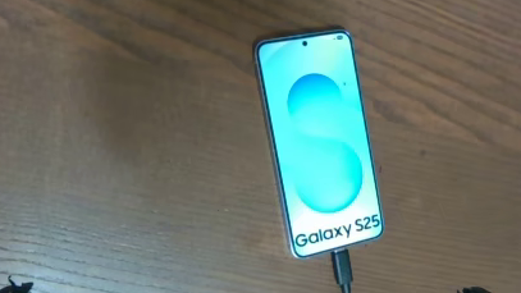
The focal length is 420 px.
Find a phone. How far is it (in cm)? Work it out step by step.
Position in the image: (306, 63)
Endpoints: (301, 34), (338, 248)
Size in the image = √((338 − 301)² + (248 − 34)²) = 217 px
Real size ≈ 14.5 cm
Depth = focal length × real size / size in the image = 420 × 14.5 / 217 = 28.1 cm
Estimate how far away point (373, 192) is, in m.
0.287
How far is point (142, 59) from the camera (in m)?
0.256
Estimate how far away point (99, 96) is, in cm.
25.0
